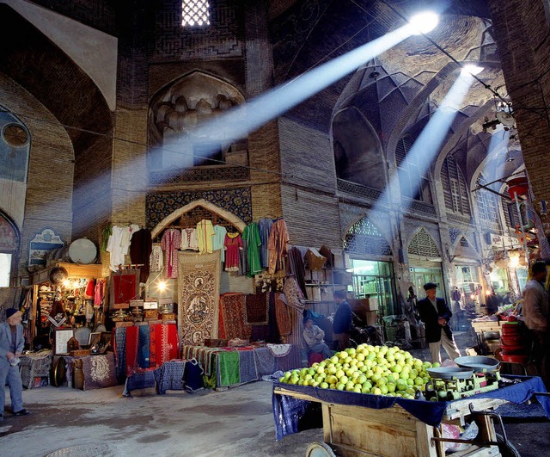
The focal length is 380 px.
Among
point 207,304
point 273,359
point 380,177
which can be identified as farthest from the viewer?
point 380,177

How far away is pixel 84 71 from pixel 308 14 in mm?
6454

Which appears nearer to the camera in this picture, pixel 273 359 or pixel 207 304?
pixel 273 359

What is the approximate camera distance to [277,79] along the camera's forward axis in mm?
11234

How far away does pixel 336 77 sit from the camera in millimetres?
11953

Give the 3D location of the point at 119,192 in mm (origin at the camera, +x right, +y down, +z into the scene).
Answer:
(-4084, -950, 10125)

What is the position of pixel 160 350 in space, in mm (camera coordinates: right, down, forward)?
(-2482, 2640, 8320)

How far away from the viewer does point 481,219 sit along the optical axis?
19656 mm

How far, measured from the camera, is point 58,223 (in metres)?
12.0

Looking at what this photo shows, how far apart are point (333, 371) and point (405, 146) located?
1452 cm

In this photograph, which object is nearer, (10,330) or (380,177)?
(10,330)

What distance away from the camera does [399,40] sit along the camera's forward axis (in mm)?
12445

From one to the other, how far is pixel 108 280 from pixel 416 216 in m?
11.4

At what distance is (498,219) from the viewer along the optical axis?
21219mm

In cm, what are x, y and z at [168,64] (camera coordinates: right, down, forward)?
(-315, -481, 1133)

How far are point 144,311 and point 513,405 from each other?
706cm

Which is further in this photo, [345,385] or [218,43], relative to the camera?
[218,43]

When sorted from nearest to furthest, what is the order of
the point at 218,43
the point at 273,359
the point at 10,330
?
the point at 10,330 < the point at 273,359 < the point at 218,43

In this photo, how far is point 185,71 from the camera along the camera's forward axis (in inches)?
442

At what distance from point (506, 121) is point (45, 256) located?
1273cm

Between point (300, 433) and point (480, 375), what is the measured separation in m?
2.21

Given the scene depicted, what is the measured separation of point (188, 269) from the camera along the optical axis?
971 centimetres

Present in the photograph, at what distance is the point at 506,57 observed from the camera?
25.9 ft
